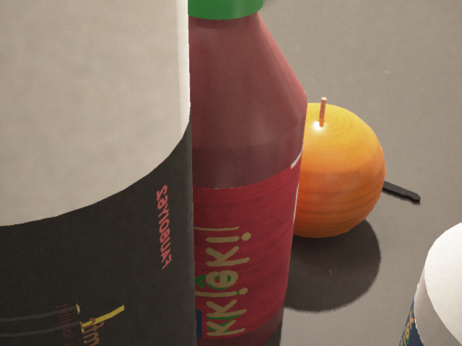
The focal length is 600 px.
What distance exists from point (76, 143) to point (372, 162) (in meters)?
0.21

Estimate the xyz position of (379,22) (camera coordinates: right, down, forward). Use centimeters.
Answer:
(13.2, -13.4, 53.7)

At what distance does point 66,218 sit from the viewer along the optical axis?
4.30 inches

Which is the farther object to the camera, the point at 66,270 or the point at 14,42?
the point at 66,270

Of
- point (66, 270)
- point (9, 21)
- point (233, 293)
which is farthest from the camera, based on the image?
point (233, 293)

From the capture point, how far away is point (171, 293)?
14.6 cm

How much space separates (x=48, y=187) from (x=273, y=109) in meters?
0.10

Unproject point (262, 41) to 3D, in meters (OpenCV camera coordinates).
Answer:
(0.010, -0.042, 0.194)

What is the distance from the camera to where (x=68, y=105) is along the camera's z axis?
3.81 inches

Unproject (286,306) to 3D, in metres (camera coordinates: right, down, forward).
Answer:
(0.026, 0.063, 0.283)

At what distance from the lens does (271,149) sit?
0.20 metres

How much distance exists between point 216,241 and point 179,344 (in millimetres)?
58

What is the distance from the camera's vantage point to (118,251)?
0.12 meters

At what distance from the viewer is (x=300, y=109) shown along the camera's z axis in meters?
0.21

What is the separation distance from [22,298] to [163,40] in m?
0.06

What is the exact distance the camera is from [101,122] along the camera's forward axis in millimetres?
103

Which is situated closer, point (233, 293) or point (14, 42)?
point (14, 42)

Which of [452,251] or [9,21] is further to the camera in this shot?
[452,251]

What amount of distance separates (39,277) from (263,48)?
0.11 m

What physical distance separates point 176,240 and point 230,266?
0.09m

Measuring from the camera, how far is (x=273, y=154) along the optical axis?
200mm

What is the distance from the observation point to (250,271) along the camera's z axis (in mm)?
229

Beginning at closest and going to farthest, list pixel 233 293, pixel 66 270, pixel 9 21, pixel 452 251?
pixel 9 21 < pixel 66 270 < pixel 452 251 < pixel 233 293
